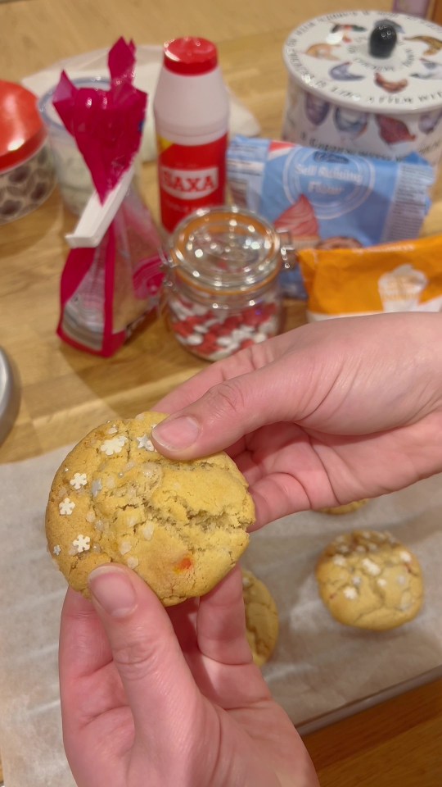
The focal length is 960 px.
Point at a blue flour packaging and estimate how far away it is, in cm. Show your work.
Pixel: (327, 197)
Edge pixels: (229, 182), (427, 210)
Size in pixels = sqrt((427 - 229)^2 + (210 - 182)^2) = 200 px
Real size: about 17.4 cm
Depth = focal length * real size / size in pixels = 960 * 17.4 / 200 = 83.5 cm
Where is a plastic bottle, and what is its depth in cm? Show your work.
Pixel: (190, 129)
Edge pixels: (172, 230), (191, 37)
Size in pixels = sqrt((191 - 172)^2 + (230 - 37)^2) = 194 px
Real size: about 16.6 cm
Depth = focal length * real size / size in pixels = 960 * 16.6 / 194 = 82.1 cm
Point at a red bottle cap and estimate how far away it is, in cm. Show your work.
Pixel: (190, 56)
Edge pixels: (164, 55), (217, 56)
Size in pixels = sqrt((217 - 164)^2 + (56 - 55)^2) = 53 px
Real size: about 4.4 cm
Depth = focal length * real size / size in pixels = 960 * 4.4 / 53 = 79.7 cm
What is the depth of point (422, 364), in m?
0.686
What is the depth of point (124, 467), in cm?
60.5
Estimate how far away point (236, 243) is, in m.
0.822
